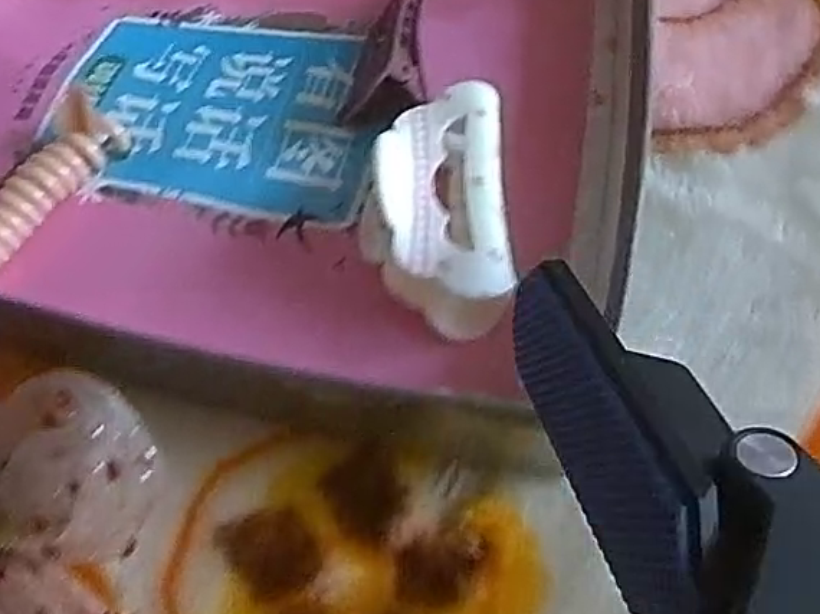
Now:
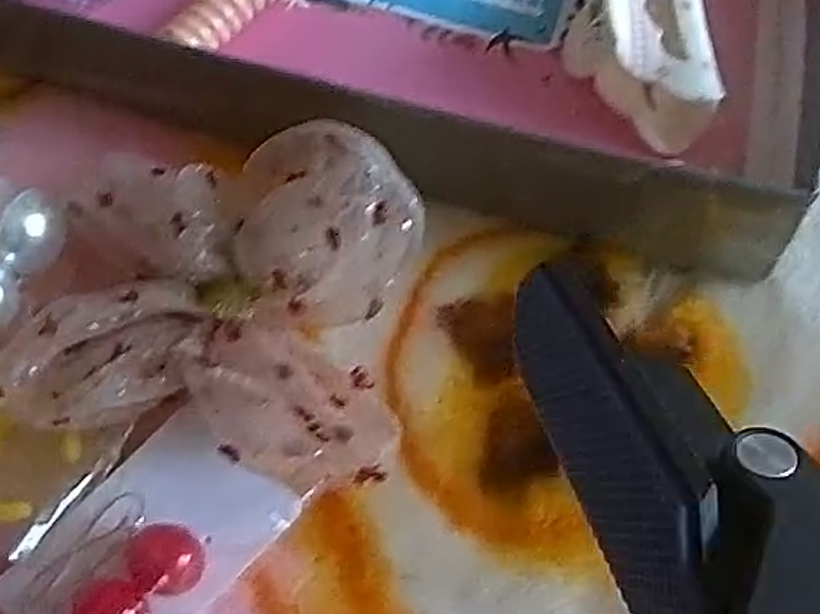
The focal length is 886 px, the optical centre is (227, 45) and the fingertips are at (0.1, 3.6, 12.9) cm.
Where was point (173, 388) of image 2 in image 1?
out of view
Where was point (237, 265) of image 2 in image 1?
[3, 504]
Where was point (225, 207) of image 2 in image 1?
out of view
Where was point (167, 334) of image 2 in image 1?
out of view
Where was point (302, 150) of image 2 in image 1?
[48, 400]
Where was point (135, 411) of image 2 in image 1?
out of view
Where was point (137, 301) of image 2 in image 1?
out of view
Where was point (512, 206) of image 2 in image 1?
[296, 411]
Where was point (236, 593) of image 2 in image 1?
out of view
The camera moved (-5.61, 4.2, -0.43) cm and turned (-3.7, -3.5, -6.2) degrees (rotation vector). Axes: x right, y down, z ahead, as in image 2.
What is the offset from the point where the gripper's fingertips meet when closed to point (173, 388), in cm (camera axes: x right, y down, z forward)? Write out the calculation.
Match in image 1: out of view, so can't triangulate
Depth ~ 18.7 cm
Right of the camera ~ -1.2 cm
Down from the camera ~ 7.7 cm
From the fingertips = (right, down, depth) - fingertips = (-1.2, 7.7, 18.7) - (0.1, 3.6, 12.9) = (-1.3, 4.1, 5.8) cm
Would the fingertips close on that exact spot? no
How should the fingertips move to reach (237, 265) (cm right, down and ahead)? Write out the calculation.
Match in image 1: (3, 504)
Lens distortion: too large to triangulate
Depth ~ 20.7 cm
Right of the camera ~ 0.2 cm
Down from the camera ~ 5.3 cm
From the fingertips = (right, down, depth) - fingertips = (0.2, 5.3, 20.7) - (0.1, 3.6, 12.9) = (0.1, 1.7, 7.8) cm
Would the fingertips close on that exact spot? no
